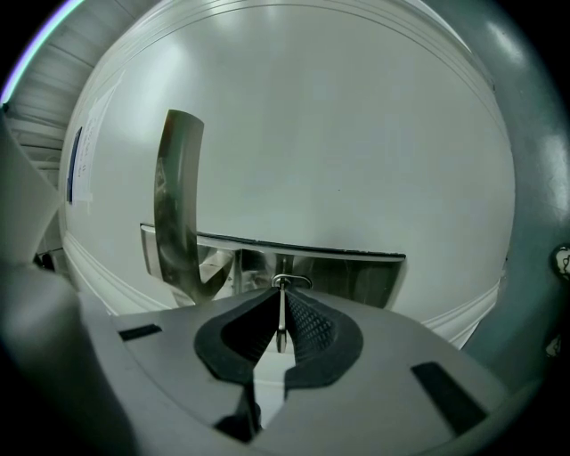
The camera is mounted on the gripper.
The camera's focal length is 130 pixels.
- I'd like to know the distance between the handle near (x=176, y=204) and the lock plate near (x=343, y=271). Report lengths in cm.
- 14 centimetres
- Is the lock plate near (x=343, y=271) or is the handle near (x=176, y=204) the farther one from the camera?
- the lock plate
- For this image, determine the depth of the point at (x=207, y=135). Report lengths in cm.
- 11 centimetres
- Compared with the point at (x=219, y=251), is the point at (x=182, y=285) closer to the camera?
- yes
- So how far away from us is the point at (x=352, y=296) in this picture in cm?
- 12 centimetres
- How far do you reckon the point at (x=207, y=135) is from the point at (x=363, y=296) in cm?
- 23 centimetres
